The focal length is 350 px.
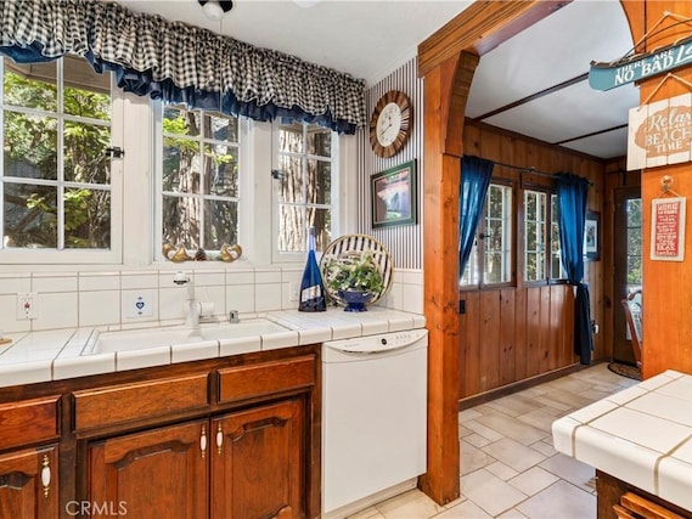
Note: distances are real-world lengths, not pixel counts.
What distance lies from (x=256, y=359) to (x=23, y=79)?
1.70 meters

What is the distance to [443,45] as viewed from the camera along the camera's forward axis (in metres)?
1.82

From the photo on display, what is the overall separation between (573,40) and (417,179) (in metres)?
1.09

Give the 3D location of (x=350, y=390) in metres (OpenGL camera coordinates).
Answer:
(0.02, -0.62, -1.66)

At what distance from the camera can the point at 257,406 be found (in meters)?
1.50

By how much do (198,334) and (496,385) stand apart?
2.69 metres

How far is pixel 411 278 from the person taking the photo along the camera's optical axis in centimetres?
205

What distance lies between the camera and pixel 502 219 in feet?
11.0

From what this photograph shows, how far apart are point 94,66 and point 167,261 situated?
37.9 inches

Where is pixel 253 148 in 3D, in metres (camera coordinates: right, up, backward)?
(-0.56, 0.67, -2.15)

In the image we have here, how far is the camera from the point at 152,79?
1.75m

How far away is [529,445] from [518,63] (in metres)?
2.49

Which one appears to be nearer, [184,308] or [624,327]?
[184,308]

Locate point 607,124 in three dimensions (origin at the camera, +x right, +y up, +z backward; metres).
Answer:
(2.27, 1.17, -3.07)

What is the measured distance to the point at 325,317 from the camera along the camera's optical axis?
190cm

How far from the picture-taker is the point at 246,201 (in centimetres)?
217

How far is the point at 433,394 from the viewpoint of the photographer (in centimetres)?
189

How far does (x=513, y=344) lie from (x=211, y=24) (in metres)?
3.40

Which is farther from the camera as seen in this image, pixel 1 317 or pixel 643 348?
pixel 1 317

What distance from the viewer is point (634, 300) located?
3092 millimetres

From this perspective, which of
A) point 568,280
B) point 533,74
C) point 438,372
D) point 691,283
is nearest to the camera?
point 691,283

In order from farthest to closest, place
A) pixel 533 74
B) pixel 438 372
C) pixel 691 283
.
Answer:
pixel 533 74 → pixel 438 372 → pixel 691 283
